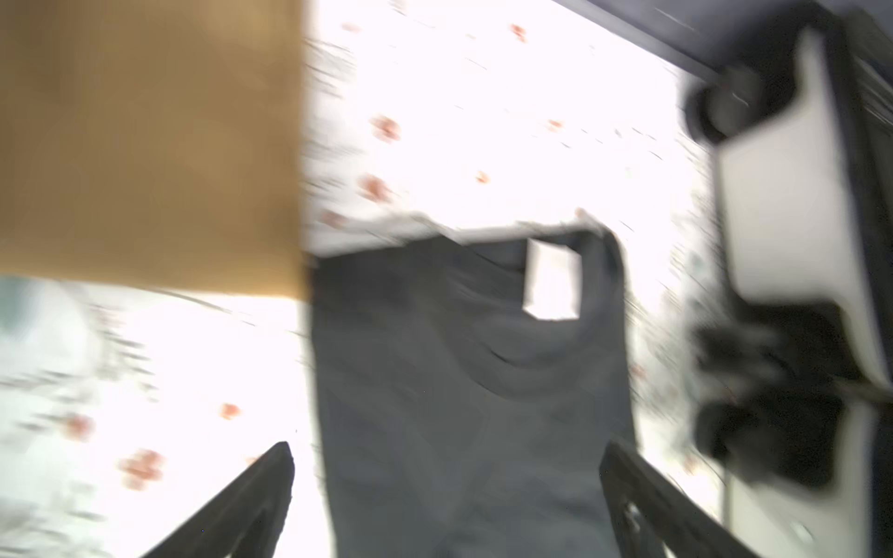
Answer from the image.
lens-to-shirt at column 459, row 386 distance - 19 cm.
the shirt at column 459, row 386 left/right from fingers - 1 cm to the right.
